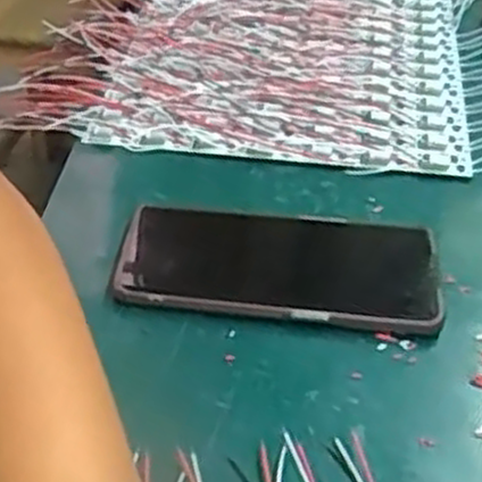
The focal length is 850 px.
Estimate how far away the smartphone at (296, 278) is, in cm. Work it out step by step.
Opposite edges: (116, 254), (439, 285)
Physical span across the line of sight ≈ 17.1 cm
Apparent span = sqrt((439 - 116)^2 + (285 - 254)^2) = 324 px
Depth = focal length * physical span / apparent span = 850 * 17.1 / 324 = 44.9 cm
